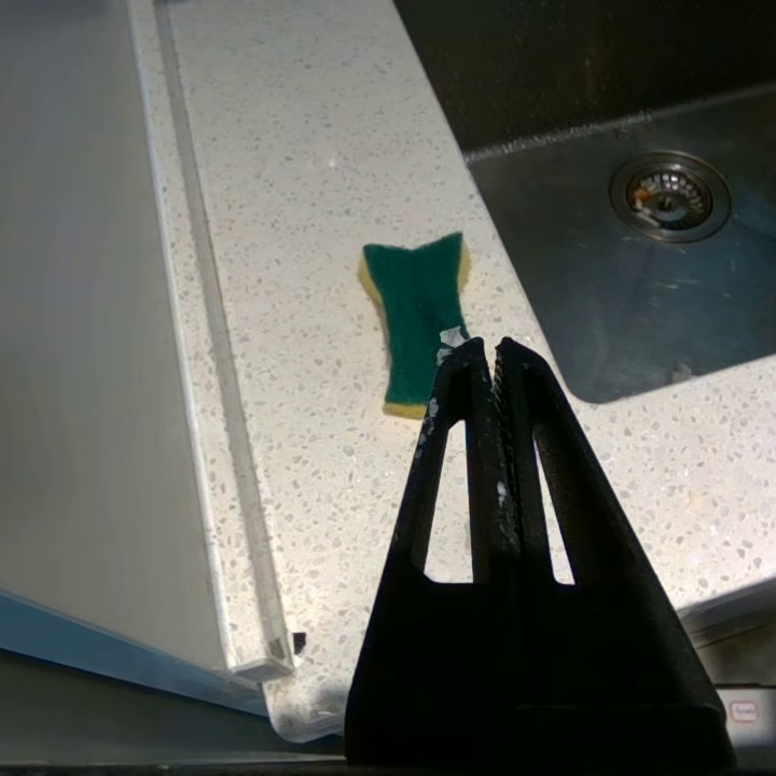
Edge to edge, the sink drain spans 11.5 centimeters.
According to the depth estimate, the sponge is 36.0 centimeters from the camera.
